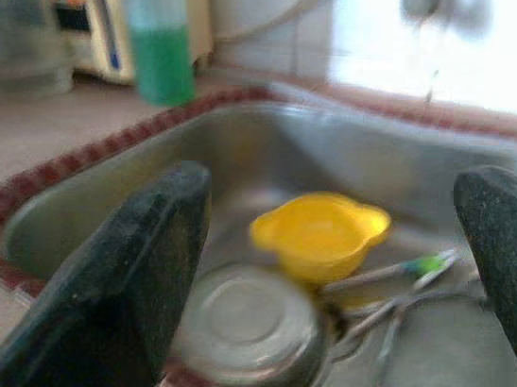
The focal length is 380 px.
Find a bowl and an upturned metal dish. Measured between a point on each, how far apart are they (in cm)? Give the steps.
Bowl: pixel (319, 232), depth ≈ 39.1 cm
Upturned metal dish: pixel (250, 334), depth ≈ 31.3 cm
Difference in the image plane ≈ 9.1 cm
Depth difference = 39.1 − 31.3 = 7.8 cm
Straight-line distance = √(difference in the image plane² + depth difference²) = √(9.1² + 7.8²) = 12.0 cm
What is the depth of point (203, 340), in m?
0.309
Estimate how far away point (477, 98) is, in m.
0.425
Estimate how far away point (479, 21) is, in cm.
39.7
